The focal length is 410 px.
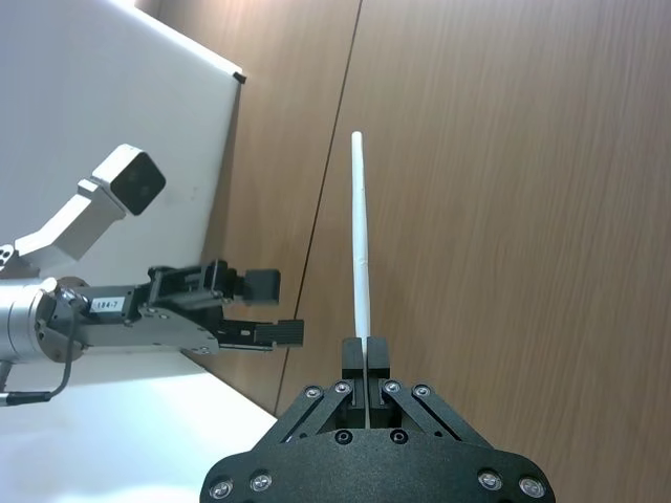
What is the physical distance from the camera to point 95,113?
72.5 centimetres

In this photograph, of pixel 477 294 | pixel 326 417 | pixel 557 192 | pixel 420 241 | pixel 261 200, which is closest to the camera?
pixel 326 417

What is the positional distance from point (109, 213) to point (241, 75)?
2.237 feet

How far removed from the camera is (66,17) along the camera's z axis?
66.5cm

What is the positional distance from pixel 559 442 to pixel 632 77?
0.40 metres

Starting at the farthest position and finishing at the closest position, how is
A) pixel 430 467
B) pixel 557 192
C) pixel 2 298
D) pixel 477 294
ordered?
pixel 477 294 > pixel 557 192 > pixel 2 298 > pixel 430 467

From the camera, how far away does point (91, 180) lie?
0.31 m

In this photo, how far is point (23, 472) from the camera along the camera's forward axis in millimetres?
468

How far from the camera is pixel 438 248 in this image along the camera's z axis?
0.56m

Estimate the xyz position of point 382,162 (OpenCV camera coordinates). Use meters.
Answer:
(0.069, -0.138, 0.642)

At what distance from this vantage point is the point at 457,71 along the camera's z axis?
1.878ft

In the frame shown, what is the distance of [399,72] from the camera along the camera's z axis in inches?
25.16

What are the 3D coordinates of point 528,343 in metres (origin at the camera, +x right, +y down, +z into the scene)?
(0.219, 0.105, 0.468)

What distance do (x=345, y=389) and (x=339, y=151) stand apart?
1.962ft

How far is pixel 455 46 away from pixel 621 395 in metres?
0.48

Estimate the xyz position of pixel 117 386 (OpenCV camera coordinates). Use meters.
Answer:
(-0.380, 0.233, 0.706)

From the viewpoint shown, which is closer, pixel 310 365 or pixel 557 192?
pixel 557 192

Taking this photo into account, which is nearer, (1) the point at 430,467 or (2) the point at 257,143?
(1) the point at 430,467

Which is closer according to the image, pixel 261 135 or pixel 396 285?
pixel 396 285

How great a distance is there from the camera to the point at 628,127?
430 mm

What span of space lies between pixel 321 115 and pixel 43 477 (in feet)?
2.13

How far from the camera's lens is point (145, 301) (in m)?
0.25

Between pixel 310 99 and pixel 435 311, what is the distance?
1.505 feet
